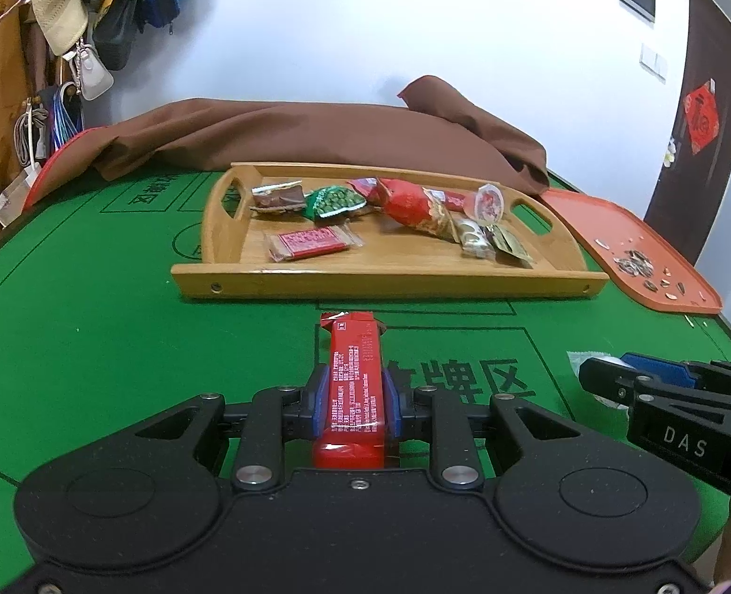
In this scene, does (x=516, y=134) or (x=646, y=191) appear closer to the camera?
(x=516, y=134)

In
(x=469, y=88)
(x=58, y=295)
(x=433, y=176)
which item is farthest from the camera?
(x=469, y=88)

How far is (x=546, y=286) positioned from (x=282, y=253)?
221 mm

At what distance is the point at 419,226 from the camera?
0.322m

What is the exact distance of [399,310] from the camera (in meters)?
0.250

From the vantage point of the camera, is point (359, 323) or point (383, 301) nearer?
point (359, 323)

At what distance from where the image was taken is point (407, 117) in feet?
1.811

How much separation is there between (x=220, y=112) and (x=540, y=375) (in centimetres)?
49.5

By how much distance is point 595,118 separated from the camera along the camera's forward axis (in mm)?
915

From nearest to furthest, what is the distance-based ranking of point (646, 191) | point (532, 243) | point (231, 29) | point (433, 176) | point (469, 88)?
point (532, 243), point (433, 176), point (231, 29), point (469, 88), point (646, 191)

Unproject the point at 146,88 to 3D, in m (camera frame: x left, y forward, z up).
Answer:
(0.657, 0.766, 0.622)

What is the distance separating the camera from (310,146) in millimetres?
445

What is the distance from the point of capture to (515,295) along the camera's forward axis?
0.278 metres

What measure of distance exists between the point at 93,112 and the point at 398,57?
980 millimetres

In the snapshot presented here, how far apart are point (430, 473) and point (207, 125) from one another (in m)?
0.503

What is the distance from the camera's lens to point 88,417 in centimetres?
13.9

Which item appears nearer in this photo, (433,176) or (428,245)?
(428,245)

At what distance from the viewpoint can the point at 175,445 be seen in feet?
0.211

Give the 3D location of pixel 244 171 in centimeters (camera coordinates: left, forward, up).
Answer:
(13.8, 36.6, 14.2)

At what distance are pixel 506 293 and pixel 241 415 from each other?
0.237 meters

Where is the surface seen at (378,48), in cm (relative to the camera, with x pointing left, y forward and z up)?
(-4.0, 79.1, 68.1)

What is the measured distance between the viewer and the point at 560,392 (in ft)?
0.665

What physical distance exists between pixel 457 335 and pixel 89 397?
24.0 centimetres
